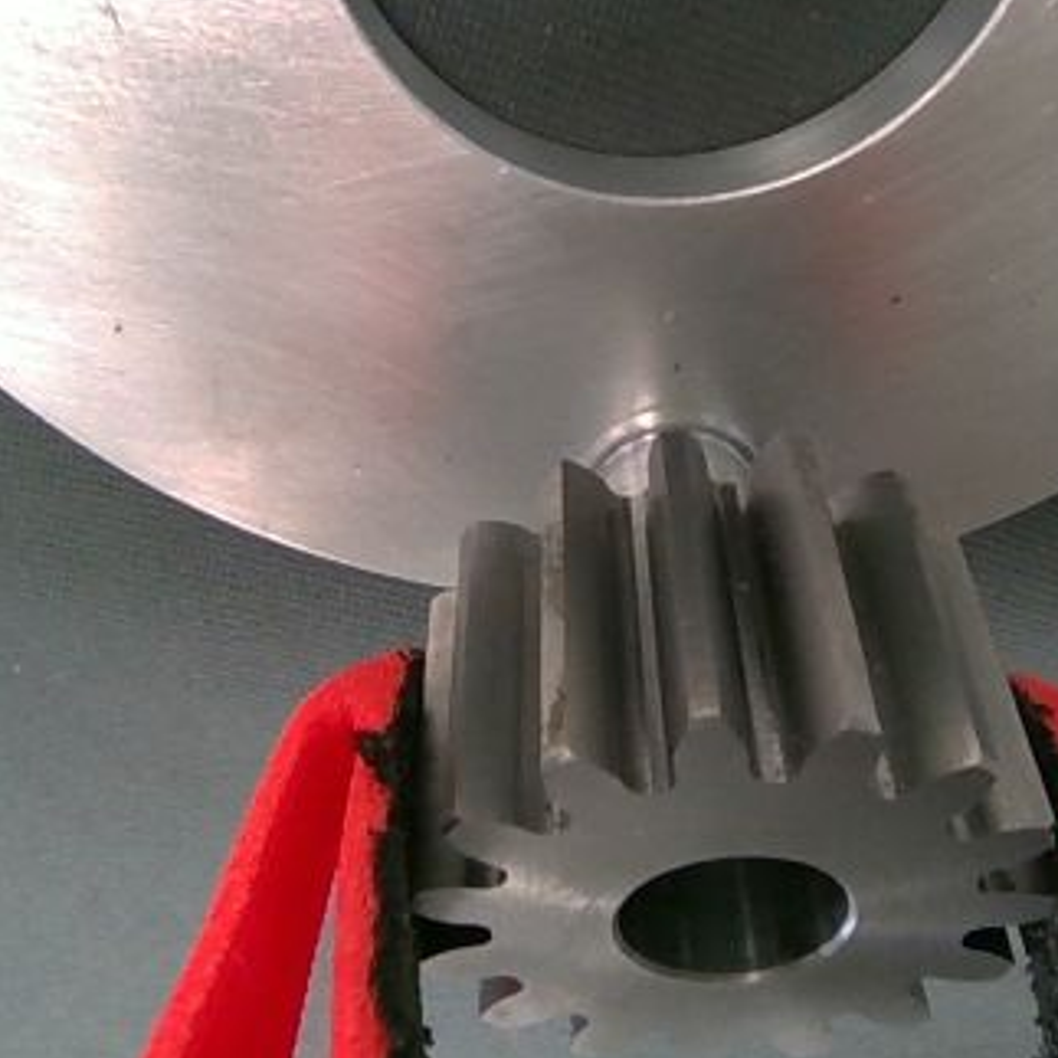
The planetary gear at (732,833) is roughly 3.7 cm across.
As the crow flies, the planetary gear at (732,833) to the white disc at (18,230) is 6.7 cm.
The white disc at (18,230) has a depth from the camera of 9.4 cm.
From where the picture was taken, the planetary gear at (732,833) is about 7.5 cm away.
